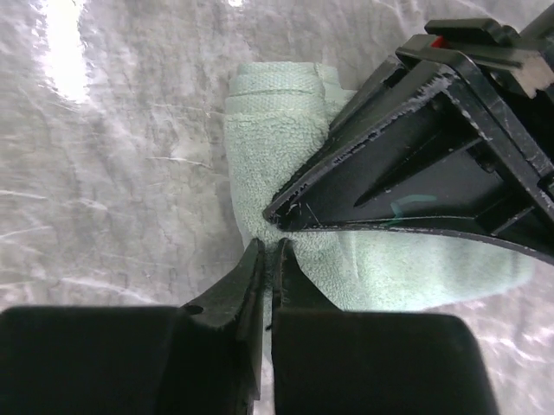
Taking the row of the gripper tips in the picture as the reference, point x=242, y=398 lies below it.
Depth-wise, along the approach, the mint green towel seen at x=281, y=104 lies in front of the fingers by 0.030 m.
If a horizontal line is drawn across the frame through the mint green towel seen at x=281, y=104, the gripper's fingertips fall below it.
